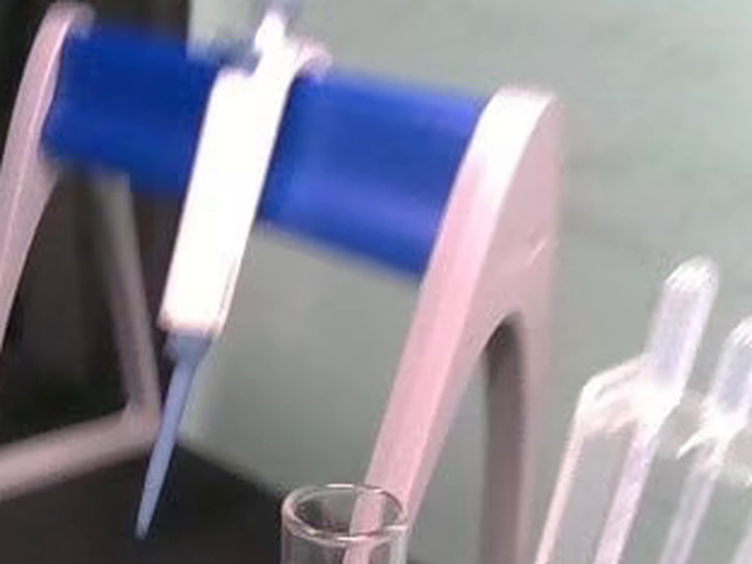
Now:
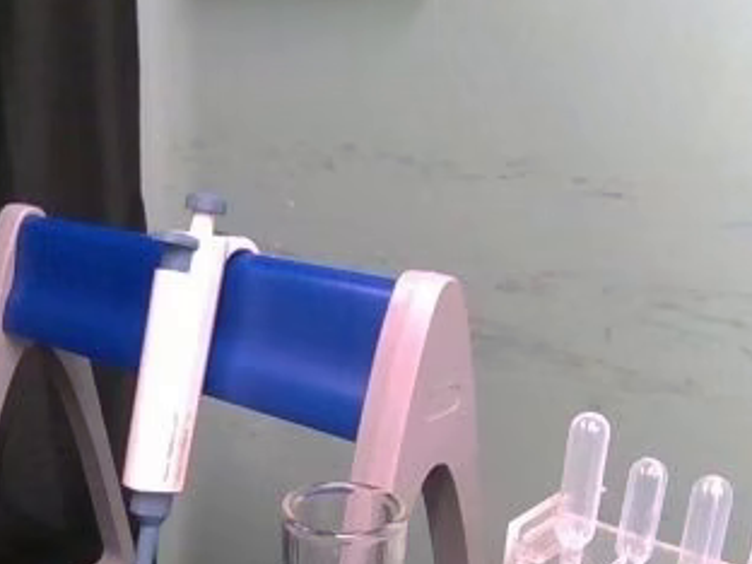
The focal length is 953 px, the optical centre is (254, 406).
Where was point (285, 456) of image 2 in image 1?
[318, 333]
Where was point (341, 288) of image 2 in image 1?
[422, 107]
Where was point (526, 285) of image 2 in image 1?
[597, 164]
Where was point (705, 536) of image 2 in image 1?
out of view
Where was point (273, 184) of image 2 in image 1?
[334, 37]
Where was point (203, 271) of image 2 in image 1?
[269, 80]
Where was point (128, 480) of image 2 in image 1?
[166, 314]
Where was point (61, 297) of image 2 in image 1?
[105, 115]
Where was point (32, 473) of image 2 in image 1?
[55, 329]
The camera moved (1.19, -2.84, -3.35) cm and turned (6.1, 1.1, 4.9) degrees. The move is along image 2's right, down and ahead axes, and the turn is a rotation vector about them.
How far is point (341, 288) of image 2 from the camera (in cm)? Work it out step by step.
Same point in image 1: (422, 107)
Lens distortion: small
With the camera's turn undone = (422, 107) rotated by (-6.1, -1.1, -4.9) degrees = (378, 204)
Parallax in y = 204 − 288 = -84 px
Pixels from centre = 204 − 406 = -202 px
Depth = (focal length × move down − pixels from centre × move ahead) ÷ parallax = (953 × (-2.84) − (-202) × (-3.35)) ÷ (-84) = (-2706.52 − 676.7) ÷ (-84) = -3383.22 ÷ (-84) = 40.3 cm
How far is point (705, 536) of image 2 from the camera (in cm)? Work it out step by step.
Same point in image 1: out of view, so can't triangulate
Depth by eye ≈ 33.2 cm
